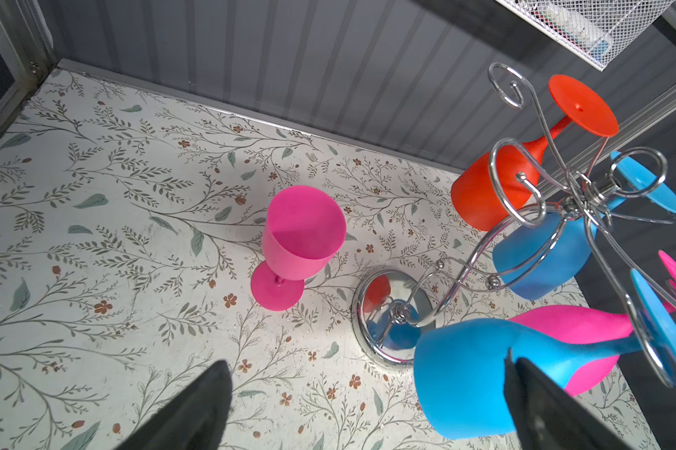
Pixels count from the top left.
Along where the gripper points, the separation between its tips and the rack at (396, 292) is 12 inches.
To be in line with the rack at (396, 292), the fingertips should slide 2 inches to the right.
